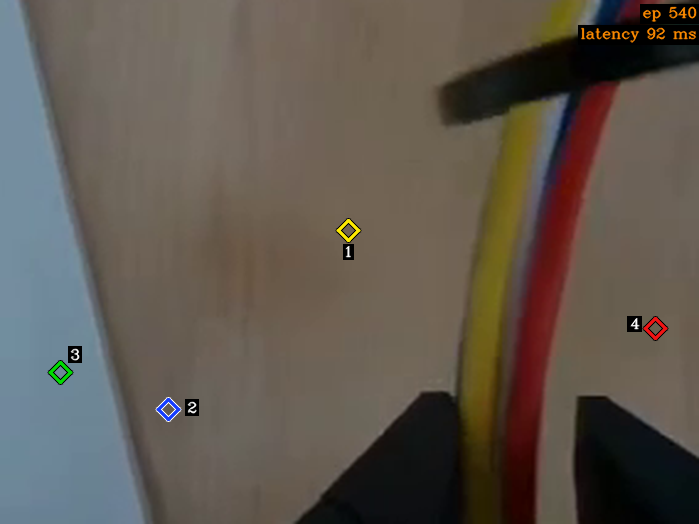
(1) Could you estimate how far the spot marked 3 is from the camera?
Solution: 137mm
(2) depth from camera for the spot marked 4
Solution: 143mm
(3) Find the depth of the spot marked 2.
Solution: 136mm
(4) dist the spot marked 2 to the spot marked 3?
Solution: 19mm
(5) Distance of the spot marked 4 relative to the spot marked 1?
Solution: 60mm
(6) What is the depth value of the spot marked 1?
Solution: 147mm
